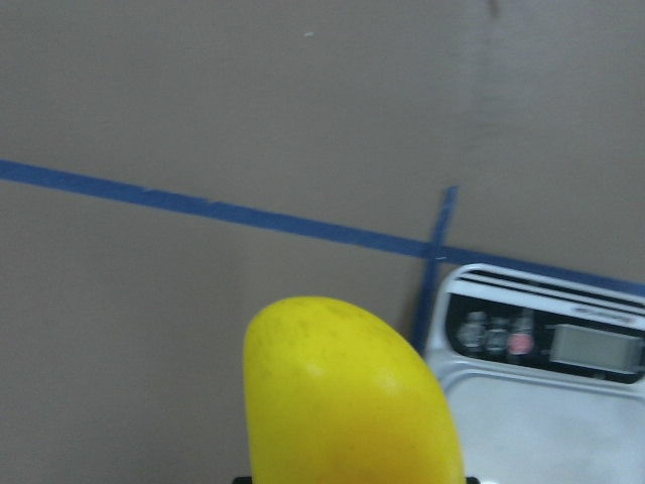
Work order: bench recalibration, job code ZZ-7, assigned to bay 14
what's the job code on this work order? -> ZZ-7
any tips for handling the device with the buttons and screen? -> Lift it by its body with both hands, and avoid pressing hard on its top plate or screen.
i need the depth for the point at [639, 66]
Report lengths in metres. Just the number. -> 0.316
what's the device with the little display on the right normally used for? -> It looks like a digital scale, which is used for weighing things.
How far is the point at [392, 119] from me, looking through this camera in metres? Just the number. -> 0.282
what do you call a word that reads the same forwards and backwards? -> It's called a palindrome, like "level".
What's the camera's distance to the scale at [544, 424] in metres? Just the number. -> 0.280
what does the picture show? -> A blurry close-up of a smooth yellow object in front of a brownish surface with blue lines, with what looks like a silver and black digital scale at the right.
